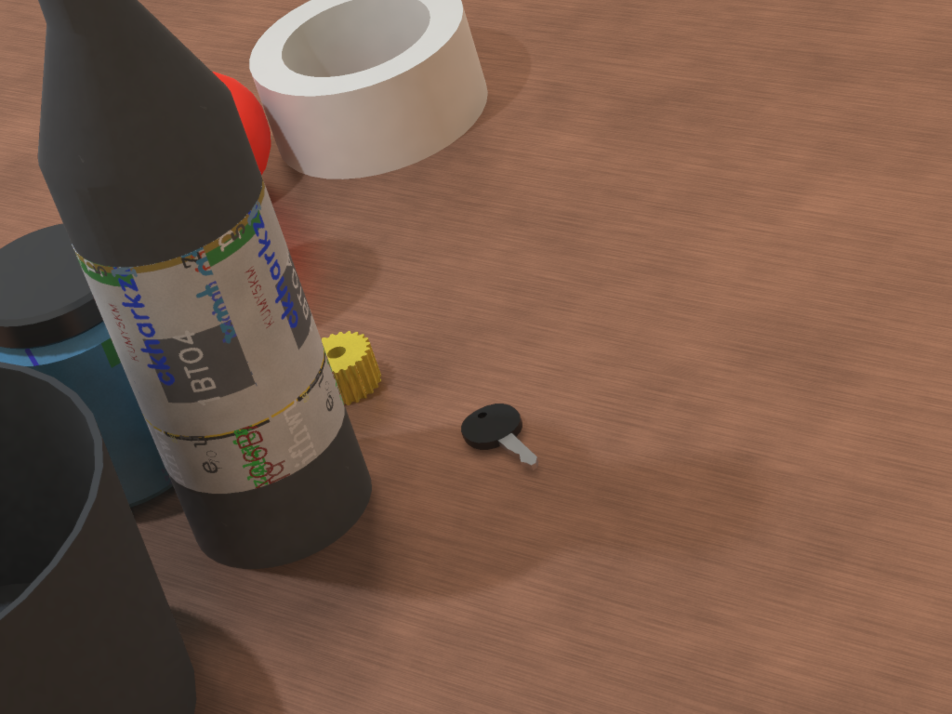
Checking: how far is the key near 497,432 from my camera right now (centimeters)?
108.0
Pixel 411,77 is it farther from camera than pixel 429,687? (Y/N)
Y
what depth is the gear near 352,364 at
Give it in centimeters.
112.1
